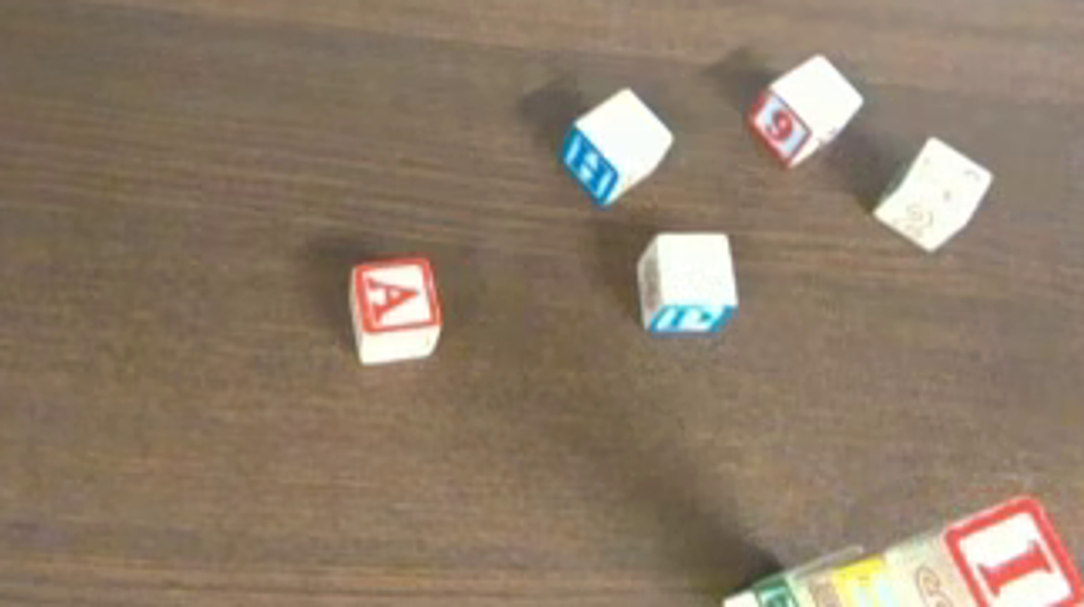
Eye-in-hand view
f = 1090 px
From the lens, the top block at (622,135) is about 18 inches away.
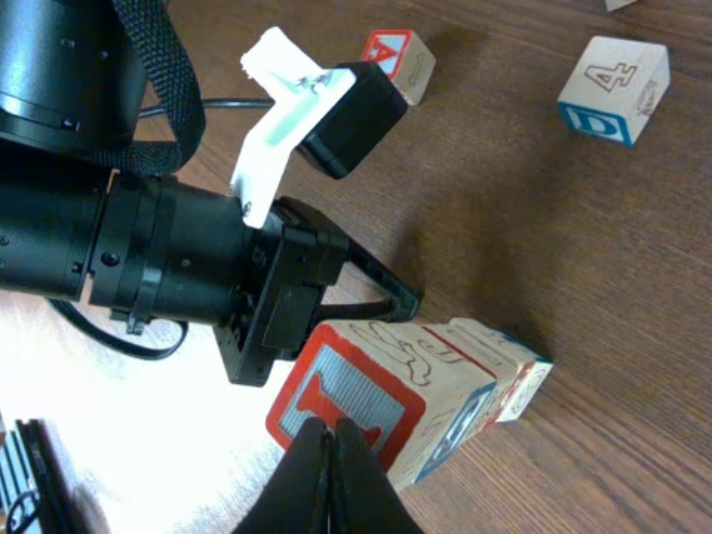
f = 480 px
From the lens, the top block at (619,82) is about 8 inches away.
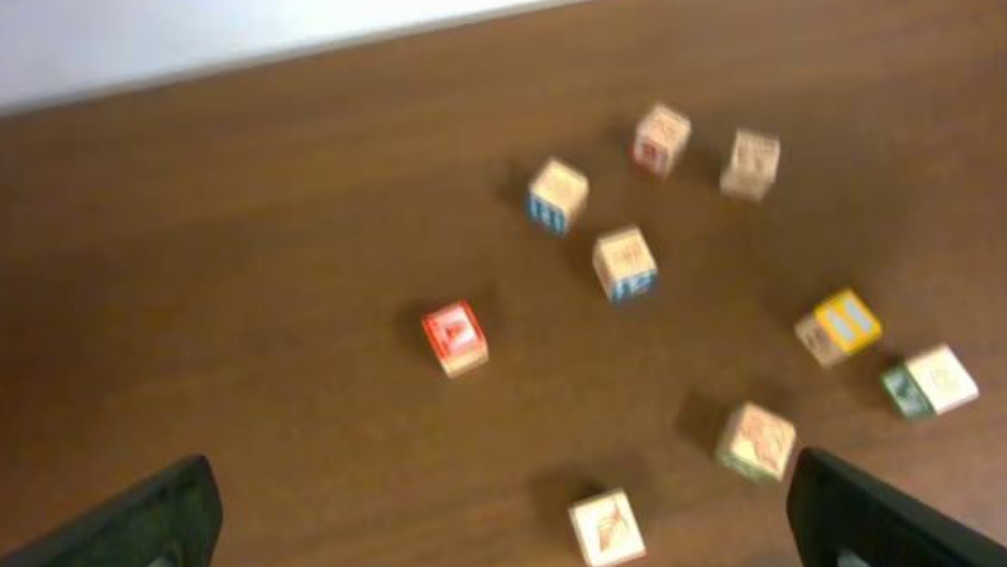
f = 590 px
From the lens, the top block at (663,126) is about 16 inches away.
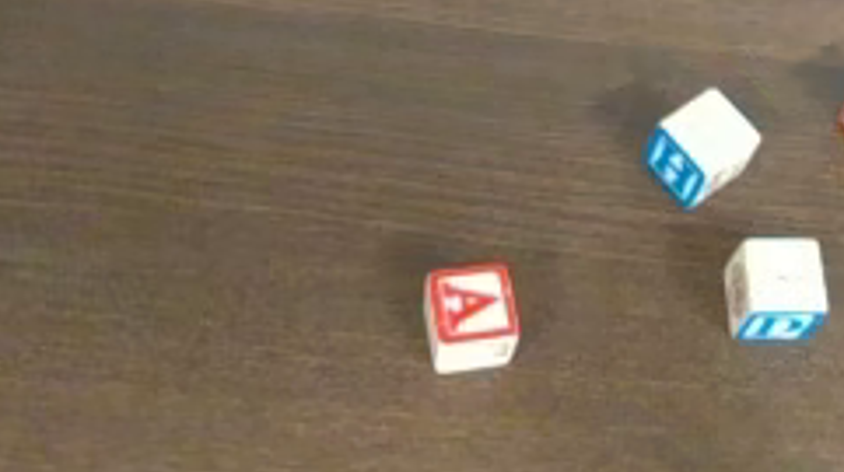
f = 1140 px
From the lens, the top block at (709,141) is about 18 inches away.
